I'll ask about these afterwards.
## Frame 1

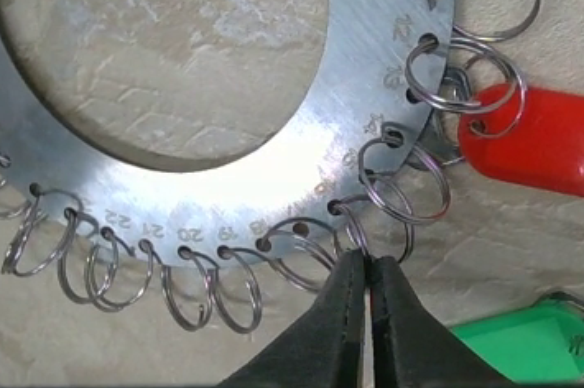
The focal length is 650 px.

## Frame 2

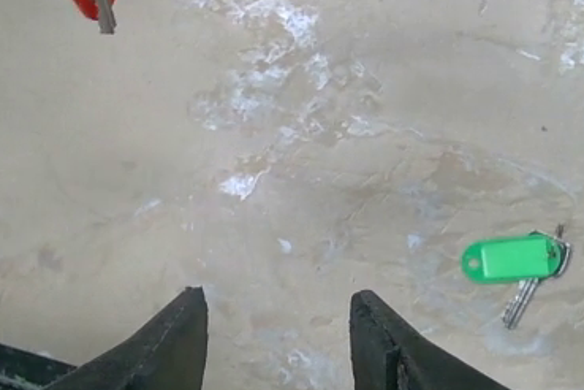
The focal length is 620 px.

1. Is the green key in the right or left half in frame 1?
right
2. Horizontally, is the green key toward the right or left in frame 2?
right
